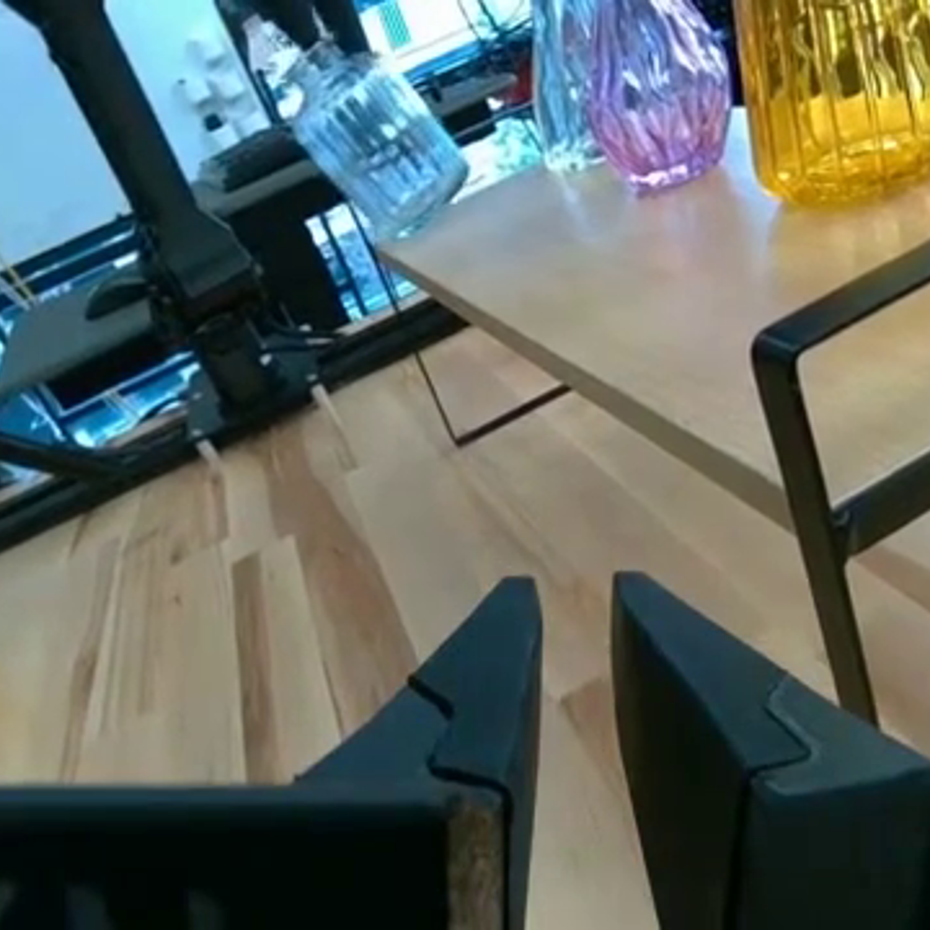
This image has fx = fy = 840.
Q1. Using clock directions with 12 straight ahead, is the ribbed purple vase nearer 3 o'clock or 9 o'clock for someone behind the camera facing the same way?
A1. 3 o'clock

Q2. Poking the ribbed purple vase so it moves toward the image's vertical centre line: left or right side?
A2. right

